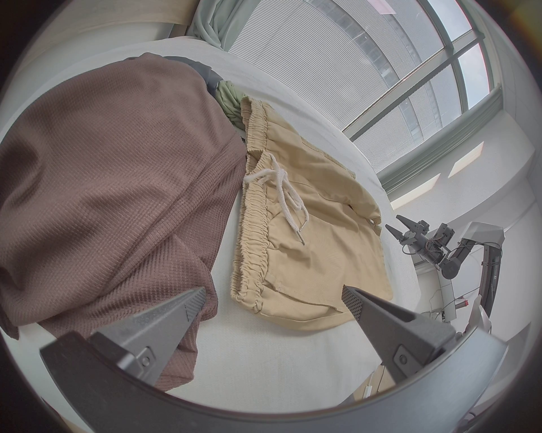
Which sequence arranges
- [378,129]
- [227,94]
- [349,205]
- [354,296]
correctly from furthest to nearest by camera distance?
[378,129] → [349,205] → [227,94] → [354,296]

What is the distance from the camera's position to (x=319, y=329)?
5.99 inches

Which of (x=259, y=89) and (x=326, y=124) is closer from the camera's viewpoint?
(x=259, y=89)

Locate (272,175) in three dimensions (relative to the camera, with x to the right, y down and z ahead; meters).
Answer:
(0.003, -0.053, 0.186)

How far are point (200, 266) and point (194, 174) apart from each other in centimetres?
8.0

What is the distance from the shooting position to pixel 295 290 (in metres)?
0.151

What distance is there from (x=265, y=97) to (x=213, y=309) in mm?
558

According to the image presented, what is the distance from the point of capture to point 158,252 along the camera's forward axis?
0.089m

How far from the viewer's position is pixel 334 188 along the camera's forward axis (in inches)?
10.26

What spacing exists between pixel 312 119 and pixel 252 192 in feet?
2.110

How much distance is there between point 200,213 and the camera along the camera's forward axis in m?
0.124

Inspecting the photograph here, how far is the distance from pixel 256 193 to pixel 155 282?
0.134 metres

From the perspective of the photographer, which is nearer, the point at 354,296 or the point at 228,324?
the point at 354,296

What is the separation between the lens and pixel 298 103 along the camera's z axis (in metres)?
0.641

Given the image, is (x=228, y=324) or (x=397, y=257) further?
(x=397, y=257)

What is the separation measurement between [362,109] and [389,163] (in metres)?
0.806

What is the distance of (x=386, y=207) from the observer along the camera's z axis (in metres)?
0.779

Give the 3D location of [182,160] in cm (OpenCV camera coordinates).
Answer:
(-8.0, -5.1, 11.5)

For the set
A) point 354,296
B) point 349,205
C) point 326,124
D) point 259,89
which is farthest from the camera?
point 326,124

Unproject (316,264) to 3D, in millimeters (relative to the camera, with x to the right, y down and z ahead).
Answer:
(65, 68, 198)

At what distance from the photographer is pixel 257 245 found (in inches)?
5.47

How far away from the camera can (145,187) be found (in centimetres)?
8.5

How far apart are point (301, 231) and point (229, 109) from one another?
24.6cm
